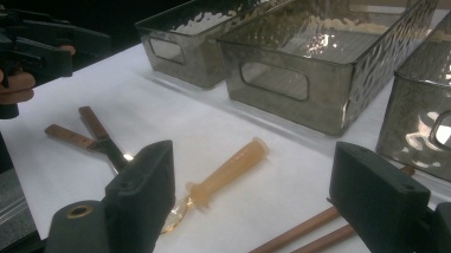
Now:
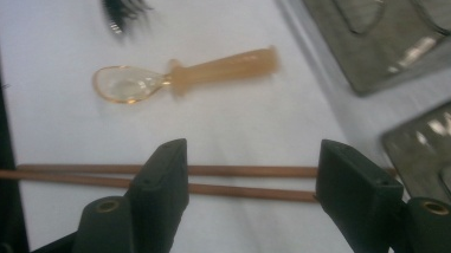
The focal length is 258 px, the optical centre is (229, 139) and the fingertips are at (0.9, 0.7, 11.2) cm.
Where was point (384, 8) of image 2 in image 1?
[308, 77]
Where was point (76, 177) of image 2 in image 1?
out of view
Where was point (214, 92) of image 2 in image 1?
[232, 190]
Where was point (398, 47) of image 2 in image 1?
[333, 95]
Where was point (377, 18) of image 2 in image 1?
[307, 85]
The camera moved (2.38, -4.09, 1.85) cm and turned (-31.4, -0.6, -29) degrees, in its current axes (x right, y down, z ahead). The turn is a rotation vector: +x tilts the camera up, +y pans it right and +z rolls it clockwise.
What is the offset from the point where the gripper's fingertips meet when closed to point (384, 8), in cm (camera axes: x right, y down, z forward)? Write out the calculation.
Same point in image 1: (308, 77)
Lens distortion: small
Without the rotation = (308, 77) rotated by (31.4, 0.6, 29) degrees = (403, -38)
Parallax in y = -38 − 8 = -46 px
Pixels from centre = -38 − 139 = -177 px
Depth = (focal length × move down − pixels from centre × move ahead) ÷ parallax = (258 × (-4.09) − (-177) × 1.85) ÷ (-46) = (-1055.22 − (-327.45)) ÷ (-46) = -727.77 ÷ (-46) = 15.8 cm
Right of the camera ≈ 9.6 cm
Down from the camera ≈ -8.1 cm
From the fingertips = (right, down, depth) − fingertips = (9.6, -8.1, 15.8) − (0.9, 0.7, 11.2) = (8.7, -8.8, 4.6) cm
Would closing now pinch that exact spot? no
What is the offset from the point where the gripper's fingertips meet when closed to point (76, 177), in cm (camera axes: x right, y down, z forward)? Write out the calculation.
Same point in image 1: out of view, so can't triangulate
Depth ≈ 16.3 cm
Right of the camera = (x − centre x) × depth ÷ focal length = (76 − 229) × 16.3 ÷ 258 = -9.7 cm
Down from the camera = (y − centre y) × depth ÷ focal length = (177 − 139) × 16.3 ÷ 258 = 2.4 cm
From the fingertips = (right, down, depth) − fingertips = (-9.7, 2.4, 16.3) − (0.9, 0.7, 11.2) = (-10.6, 1.7, 5.1) cm
Would closing now pinch that exact spot? no
